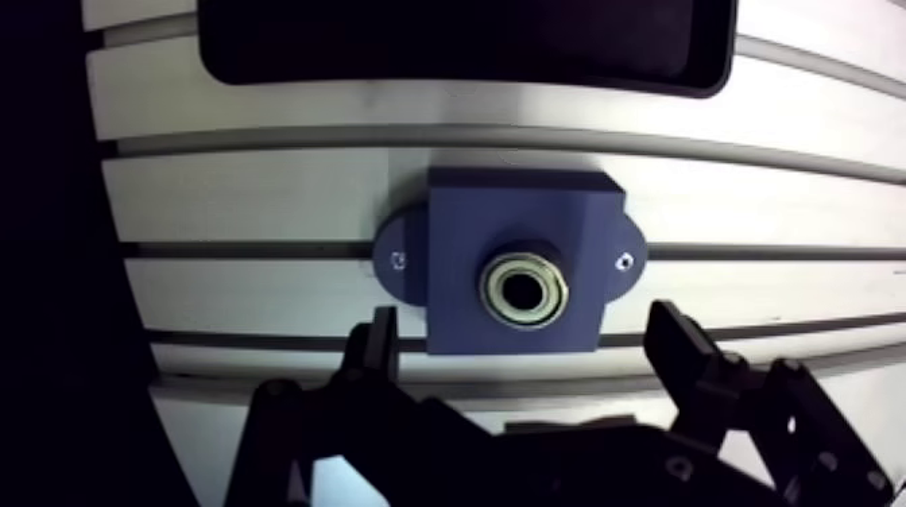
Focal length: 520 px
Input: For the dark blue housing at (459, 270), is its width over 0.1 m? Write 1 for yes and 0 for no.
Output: 0
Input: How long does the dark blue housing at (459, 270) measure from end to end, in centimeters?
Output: It's 11.9 cm long.
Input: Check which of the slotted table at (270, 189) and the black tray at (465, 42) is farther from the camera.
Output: That would be the slotted table.
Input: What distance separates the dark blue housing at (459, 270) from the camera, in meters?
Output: It's 0.200 m away.
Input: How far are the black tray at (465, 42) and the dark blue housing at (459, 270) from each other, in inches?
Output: About 3.4 in apart.
